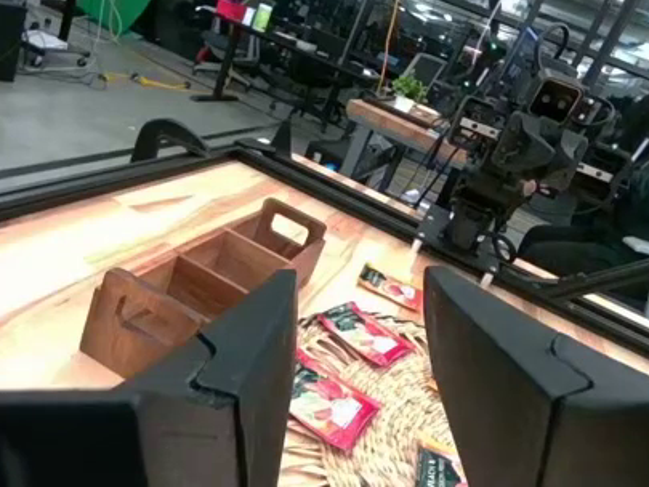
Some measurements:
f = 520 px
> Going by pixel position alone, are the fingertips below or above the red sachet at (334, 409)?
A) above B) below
A) above
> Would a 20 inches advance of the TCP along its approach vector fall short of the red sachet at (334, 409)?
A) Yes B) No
B) No
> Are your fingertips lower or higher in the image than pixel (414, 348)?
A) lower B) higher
B) higher
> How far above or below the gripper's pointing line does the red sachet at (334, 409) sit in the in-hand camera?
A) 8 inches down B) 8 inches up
A) 8 inches down
